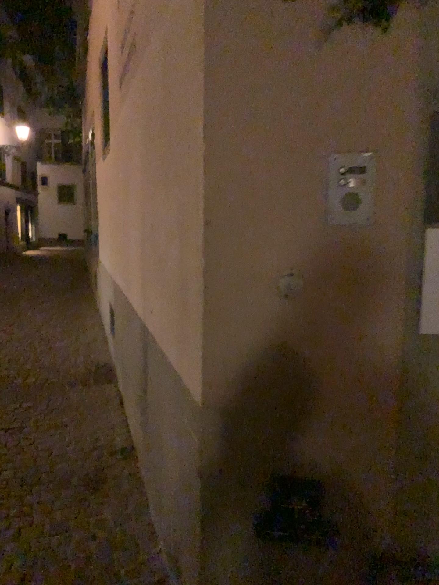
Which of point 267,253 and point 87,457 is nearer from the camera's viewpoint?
point 267,253

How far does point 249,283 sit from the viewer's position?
1351mm

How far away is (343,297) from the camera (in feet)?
4.30

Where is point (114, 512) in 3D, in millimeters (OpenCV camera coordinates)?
(-517, 1121, 2430)

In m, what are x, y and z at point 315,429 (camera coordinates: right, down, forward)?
(0.27, 0.40, 1.37)

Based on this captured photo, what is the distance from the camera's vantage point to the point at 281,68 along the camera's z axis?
126 cm

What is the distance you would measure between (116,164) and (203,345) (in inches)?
103

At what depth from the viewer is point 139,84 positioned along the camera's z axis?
2.49m

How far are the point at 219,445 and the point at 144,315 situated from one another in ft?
4.16

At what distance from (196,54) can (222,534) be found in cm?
139

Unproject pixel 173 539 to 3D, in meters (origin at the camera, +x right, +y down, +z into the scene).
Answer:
(-0.18, 0.99, 1.92)

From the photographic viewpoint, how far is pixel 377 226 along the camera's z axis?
1272mm

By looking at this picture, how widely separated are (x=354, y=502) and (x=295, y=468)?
0.19 meters

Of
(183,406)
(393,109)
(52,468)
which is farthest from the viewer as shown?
(52,468)

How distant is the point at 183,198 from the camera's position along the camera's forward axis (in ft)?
5.07

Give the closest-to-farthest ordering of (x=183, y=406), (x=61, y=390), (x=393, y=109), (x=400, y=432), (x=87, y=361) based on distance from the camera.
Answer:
(x=393, y=109) < (x=400, y=432) < (x=183, y=406) < (x=61, y=390) < (x=87, y=361)

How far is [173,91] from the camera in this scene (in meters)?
1.66

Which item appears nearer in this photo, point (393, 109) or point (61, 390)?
point (393, 109)

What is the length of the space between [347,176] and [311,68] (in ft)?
0.95

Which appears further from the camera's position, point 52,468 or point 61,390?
point 61,390

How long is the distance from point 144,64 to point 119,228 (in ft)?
4.91

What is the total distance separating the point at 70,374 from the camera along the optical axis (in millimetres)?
4484

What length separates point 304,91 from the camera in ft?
4.14
